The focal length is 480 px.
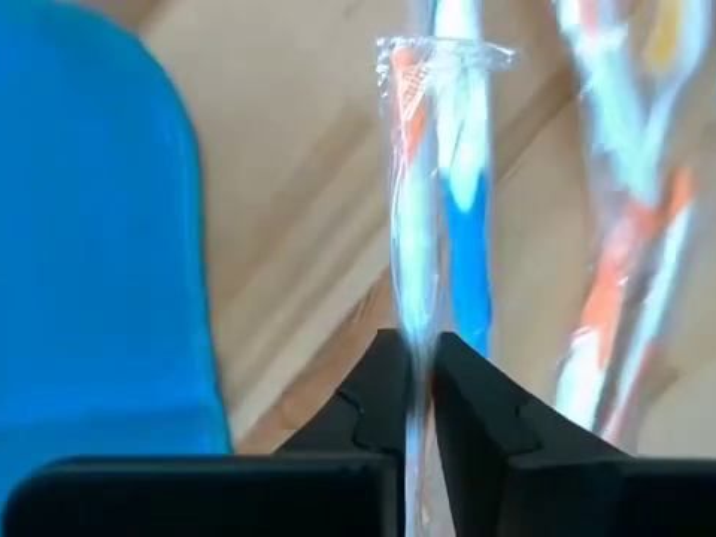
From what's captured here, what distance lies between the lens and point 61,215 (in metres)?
0.117

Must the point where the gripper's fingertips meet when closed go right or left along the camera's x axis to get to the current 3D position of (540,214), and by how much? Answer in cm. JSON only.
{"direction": "right", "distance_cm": 4.7}

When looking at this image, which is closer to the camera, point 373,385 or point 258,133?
point 373,385

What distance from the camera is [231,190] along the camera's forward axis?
0.128m

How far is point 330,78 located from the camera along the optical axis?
0.129m

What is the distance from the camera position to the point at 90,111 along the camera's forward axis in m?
0.114

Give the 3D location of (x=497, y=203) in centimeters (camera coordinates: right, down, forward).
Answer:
(4.4, -2.0, 15.0)

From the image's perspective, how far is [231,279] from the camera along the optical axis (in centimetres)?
13.2

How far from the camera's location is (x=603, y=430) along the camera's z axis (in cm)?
17.3

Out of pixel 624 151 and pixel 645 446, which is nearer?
pixel 624 151

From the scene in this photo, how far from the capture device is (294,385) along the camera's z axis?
0.143 metres

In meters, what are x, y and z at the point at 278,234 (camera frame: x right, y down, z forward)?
(-0.022, -0.009, 0.133)

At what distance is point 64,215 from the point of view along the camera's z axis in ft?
0.384

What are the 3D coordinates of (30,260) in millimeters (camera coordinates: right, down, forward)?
(-79, -2, 117)

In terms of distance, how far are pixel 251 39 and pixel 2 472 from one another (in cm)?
12.7

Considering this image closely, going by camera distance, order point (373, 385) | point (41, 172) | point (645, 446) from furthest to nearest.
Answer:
point (645, 446)
point (41, 172)
point (373, 385)

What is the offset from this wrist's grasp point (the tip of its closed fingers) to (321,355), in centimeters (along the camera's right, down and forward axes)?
(-2.3, 0.6, 3.4)

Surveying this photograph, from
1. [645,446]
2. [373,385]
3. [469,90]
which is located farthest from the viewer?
[645,446]

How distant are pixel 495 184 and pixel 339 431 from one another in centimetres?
10.8

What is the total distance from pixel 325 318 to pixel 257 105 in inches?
2.42

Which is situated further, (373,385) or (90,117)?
(90,117)

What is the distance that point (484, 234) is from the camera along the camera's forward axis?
0.147 meters

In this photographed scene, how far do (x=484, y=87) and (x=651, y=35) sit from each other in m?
0.060

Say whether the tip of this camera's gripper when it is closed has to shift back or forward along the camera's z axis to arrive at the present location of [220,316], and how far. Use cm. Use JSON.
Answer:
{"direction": "forward", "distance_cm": 2.4}

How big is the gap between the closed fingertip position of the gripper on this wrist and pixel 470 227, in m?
0.051

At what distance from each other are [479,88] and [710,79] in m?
0.086
